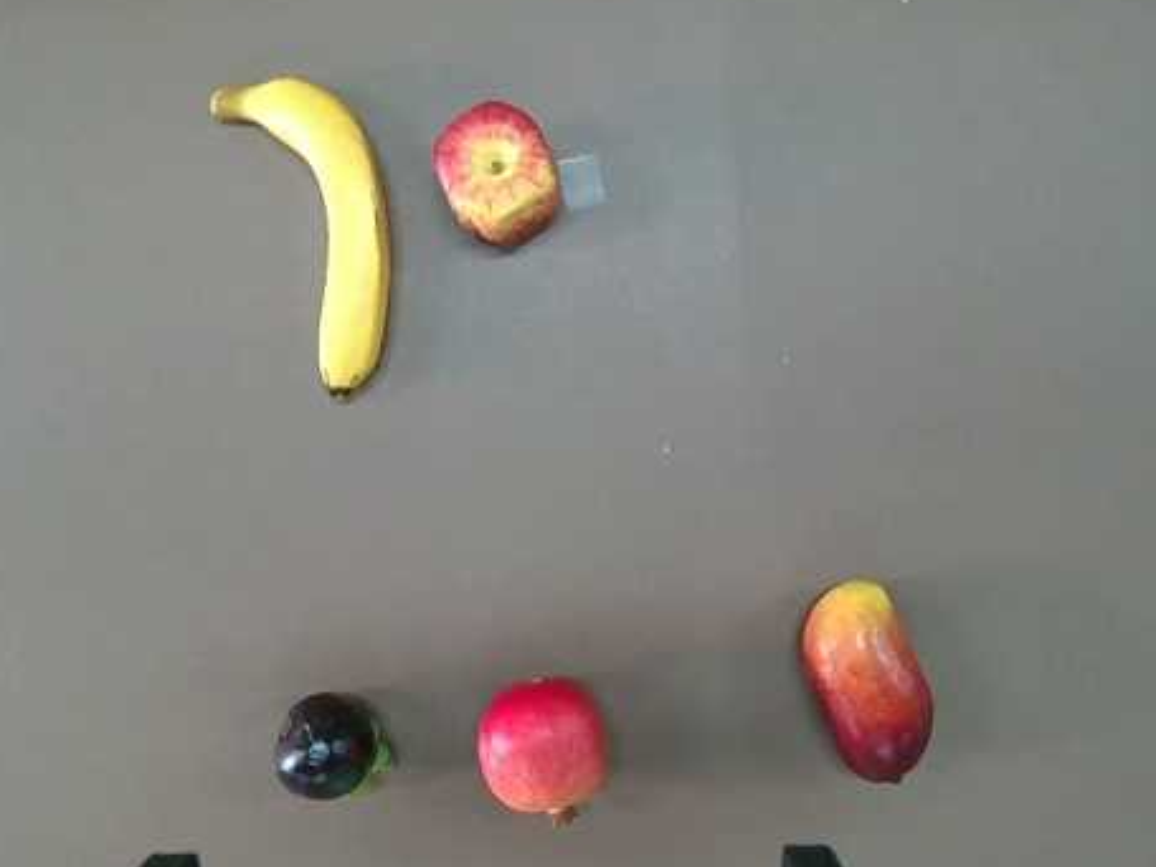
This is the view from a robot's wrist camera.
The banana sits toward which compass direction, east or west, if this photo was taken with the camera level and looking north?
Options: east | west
west
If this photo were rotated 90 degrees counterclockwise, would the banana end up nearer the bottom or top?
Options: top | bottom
bottom
